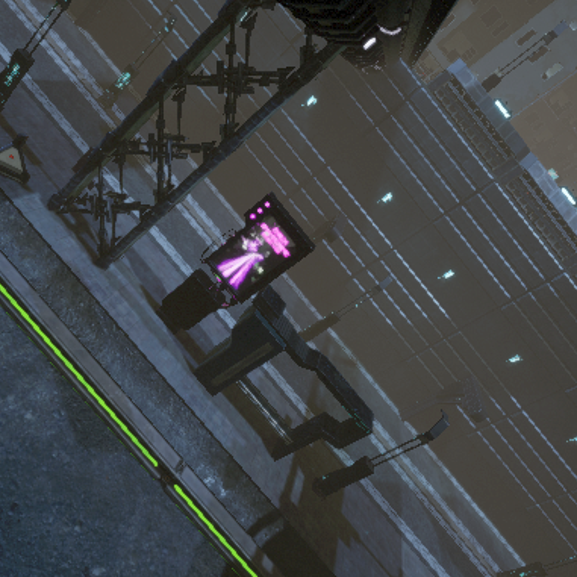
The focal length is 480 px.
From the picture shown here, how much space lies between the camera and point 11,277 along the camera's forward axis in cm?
1336

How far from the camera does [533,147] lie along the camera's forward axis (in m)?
59.9

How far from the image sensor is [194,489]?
48.2 ft

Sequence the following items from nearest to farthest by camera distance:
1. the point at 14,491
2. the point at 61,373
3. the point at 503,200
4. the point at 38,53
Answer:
the point at 14,491, the point at 61,373, the point at 38,53, the point at 503,200

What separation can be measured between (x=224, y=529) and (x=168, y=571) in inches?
81.1

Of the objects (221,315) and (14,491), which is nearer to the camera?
(14,491)

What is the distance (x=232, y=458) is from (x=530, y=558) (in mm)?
26793

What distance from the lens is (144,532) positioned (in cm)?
1337

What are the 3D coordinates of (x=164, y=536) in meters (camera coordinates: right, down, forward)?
(-3.60, 7.03, 13.82)

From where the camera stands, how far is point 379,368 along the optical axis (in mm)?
30705

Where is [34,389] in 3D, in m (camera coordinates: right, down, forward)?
(-7.08, 2.78, 12.89)

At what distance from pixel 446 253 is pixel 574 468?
49.5 ft

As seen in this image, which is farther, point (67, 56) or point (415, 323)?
point (415, 323)

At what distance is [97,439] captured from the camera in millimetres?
13711

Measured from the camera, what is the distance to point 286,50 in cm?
2529

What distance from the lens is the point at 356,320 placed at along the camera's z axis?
29.8 meters

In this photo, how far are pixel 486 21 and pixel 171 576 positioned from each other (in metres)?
42.9

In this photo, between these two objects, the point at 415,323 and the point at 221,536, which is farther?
the point at 415,323

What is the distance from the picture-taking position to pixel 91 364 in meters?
14.1

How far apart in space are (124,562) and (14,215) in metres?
10.6

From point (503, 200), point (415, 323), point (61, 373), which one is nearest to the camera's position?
point (61, 373)

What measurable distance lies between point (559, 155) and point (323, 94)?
150 ft

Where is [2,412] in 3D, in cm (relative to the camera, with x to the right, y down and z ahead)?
(-733, 315, 1183)
